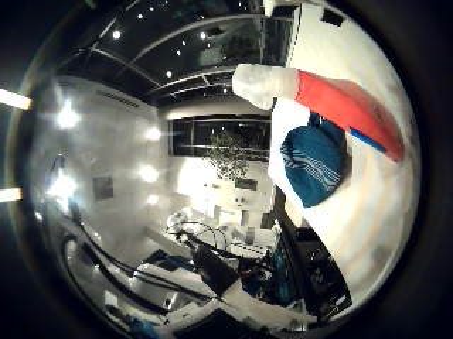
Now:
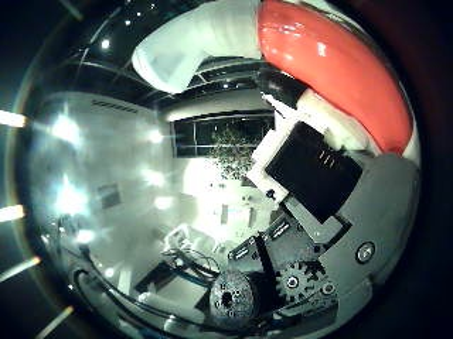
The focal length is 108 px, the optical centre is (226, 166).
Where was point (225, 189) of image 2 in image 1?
[219, 190]
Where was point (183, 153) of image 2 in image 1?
[179, 152]
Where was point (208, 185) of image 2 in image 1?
[203, 185]
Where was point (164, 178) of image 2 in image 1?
[160, 175]
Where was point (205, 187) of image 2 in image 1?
[200, 187]
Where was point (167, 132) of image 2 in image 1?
[166, 130]
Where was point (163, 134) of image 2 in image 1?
[161, 132]
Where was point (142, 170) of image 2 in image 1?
[138, 164]
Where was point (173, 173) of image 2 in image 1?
[168, 170]
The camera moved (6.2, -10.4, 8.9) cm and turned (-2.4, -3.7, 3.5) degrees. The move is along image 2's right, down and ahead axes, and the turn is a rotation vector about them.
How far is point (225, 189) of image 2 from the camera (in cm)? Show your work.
In image 1: (219, 190)
Lens distortion: small
Corrected for the turn = (219, 190) rotated by (2.4, 3.7, -3.5) degrees = (227, 185)
Shift in y = 185 - 189 = -4 px, too small to triangulate
Estimated depth ≈ 343.0 cm
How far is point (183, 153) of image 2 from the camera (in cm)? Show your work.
In image 1: (179, 152)
Lens distortion: small
Corrected for the turn = (179, 152) rotated by (2.4, 3.7, -3.5) degrees = (186, 150)
Shift in x = 186 - 183 = 3 px, too small to triangulate
Estimated depth ≈ 398.1 cm
